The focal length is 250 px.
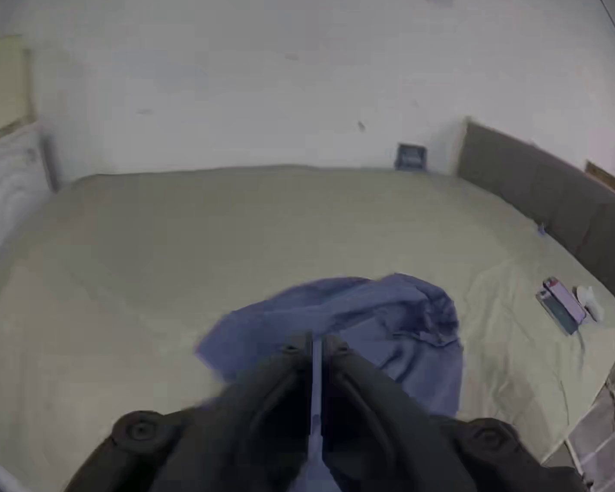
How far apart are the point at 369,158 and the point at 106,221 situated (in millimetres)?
1112

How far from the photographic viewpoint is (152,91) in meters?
0.75

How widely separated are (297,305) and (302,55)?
955mm

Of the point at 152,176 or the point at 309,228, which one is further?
the point at 152,176

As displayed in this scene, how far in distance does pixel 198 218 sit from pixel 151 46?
0.81 meters

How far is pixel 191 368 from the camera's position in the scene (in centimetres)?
28.9

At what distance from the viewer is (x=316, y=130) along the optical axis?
3.276ft

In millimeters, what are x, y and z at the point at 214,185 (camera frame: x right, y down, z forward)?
(-324, -204, 794)

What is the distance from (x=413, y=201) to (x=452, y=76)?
31.90 inches

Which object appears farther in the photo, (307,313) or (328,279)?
(328,279)

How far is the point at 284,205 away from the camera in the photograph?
69.7 centimetres

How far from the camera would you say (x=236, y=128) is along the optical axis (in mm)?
931

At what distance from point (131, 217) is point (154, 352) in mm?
461

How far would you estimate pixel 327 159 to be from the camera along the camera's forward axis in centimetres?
108.6

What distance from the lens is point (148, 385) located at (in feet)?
0.83

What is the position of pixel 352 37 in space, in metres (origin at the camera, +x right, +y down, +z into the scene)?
(0.177, -0.873, 0.766)

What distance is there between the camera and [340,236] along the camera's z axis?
0.58 m

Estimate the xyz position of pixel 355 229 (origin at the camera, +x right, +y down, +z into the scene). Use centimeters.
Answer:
(12.1, -4.2, 61.3)

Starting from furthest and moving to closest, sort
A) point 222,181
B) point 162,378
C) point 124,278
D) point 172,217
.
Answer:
1. point 222,181
2. point 172,217
3. point 124,278
4. point 162,378

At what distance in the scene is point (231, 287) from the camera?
0.42 meters

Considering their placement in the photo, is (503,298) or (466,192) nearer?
(503,298)

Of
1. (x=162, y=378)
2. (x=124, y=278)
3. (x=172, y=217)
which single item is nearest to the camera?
(x=162, y=378)

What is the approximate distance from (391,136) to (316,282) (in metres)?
0.95
